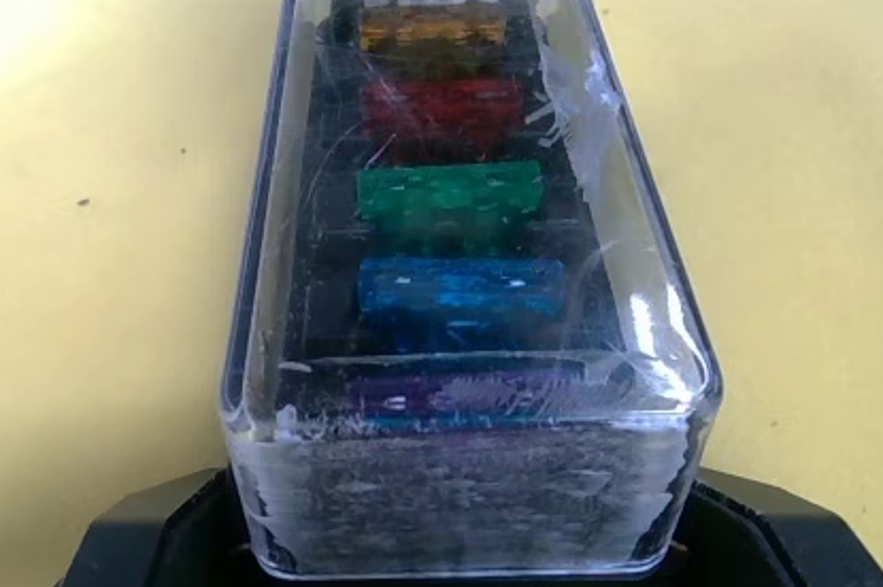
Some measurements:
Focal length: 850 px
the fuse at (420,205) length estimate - 1.8 centimeters
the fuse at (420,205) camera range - 8.5 centimeters
